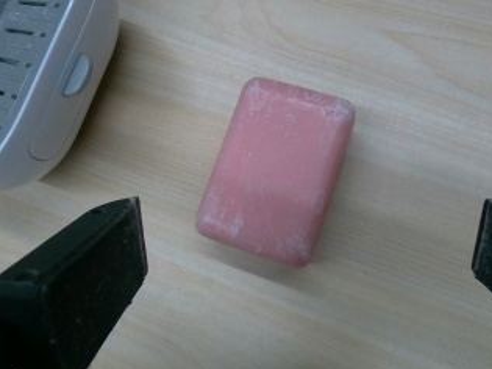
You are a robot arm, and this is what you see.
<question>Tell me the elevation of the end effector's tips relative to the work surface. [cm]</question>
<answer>5.6</answer>
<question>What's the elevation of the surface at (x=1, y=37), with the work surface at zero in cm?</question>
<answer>2.8</answer>
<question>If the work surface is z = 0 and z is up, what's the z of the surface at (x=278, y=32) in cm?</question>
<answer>0.0</answer>
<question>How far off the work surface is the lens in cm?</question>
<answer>16.9</answer>
